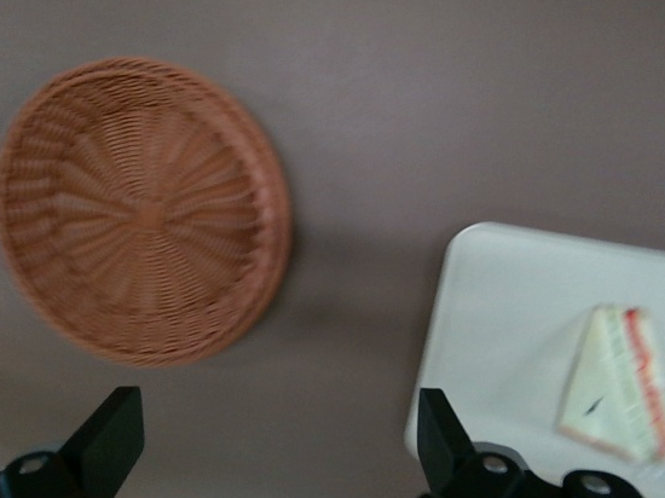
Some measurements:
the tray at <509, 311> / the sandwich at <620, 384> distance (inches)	5.1
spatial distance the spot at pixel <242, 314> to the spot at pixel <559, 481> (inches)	15.1
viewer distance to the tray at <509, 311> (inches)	19.1
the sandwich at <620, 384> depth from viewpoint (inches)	18.8
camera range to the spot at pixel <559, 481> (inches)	20.1
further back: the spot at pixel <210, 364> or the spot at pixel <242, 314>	spot at pixel <210, 364>
